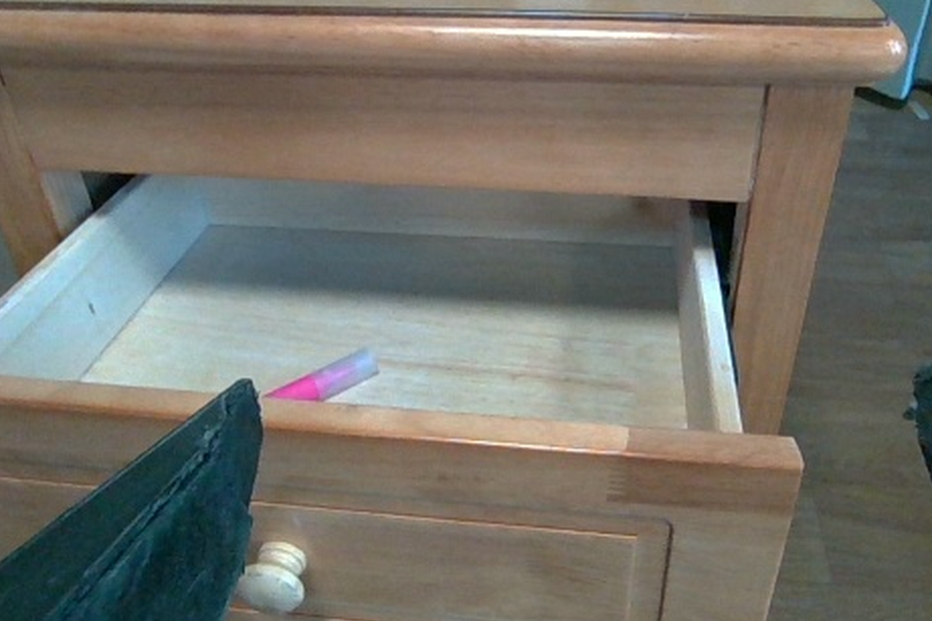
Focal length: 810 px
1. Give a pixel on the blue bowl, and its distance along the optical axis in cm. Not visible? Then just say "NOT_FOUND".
NOT_FOUND
2. At which pixel can you see a pink marker, and how far away, in cm? Not visible? Then just say "NOT_FOUND".
column 322, row 377, 44 cm
